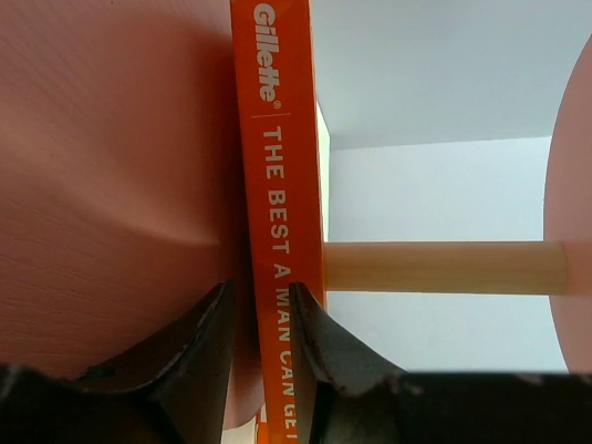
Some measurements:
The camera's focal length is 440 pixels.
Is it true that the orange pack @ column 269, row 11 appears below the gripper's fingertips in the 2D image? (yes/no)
No
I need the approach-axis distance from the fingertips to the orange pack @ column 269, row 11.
58 millimeters
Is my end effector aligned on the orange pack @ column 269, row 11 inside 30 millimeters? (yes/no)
No
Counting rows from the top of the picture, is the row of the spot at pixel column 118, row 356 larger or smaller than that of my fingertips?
Larger
